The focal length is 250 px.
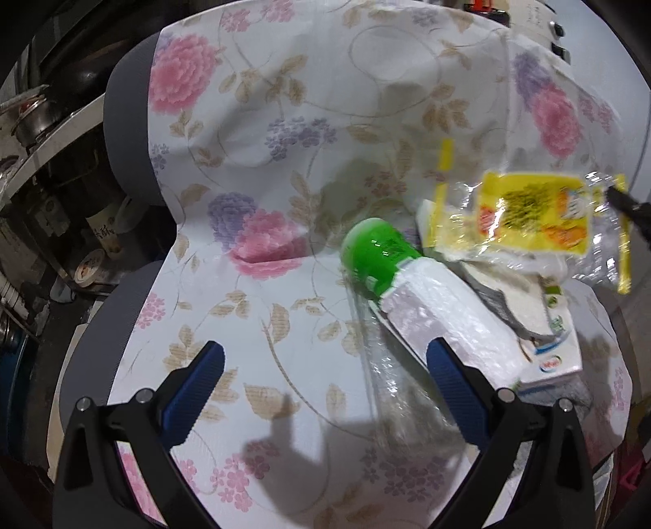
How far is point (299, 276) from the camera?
310mm

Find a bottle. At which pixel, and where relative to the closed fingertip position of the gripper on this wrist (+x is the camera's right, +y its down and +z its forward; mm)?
(427, 309), offset (78, -8, 47)

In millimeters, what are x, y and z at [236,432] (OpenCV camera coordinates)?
(-79, 140, 181)

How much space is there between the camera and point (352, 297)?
0.279 m

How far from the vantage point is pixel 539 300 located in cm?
18.2

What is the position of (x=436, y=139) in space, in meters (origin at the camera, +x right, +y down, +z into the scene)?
(0.123, -0.149, 0.230)

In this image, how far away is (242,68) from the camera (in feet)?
0.627

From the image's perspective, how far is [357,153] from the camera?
0.241m

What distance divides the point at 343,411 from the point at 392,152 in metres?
0.260

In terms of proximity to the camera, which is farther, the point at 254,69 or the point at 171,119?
the point at 171,119

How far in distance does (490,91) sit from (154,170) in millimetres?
437

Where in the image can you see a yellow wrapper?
[533, 216]

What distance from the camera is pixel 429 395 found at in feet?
0.635

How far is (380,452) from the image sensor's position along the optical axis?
16.2 cm

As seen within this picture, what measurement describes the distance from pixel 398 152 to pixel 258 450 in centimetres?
32.1

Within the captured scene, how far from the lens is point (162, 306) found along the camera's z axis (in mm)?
279

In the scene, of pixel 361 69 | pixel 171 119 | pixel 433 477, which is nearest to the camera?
pixel 433 477

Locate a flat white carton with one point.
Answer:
[545, 346]

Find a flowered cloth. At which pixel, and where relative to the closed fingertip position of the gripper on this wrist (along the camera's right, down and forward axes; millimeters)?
[285,122], offset (-41, -192, 94)

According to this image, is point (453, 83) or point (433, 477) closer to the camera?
point (433, 477)

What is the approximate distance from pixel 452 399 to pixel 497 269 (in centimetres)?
18.4
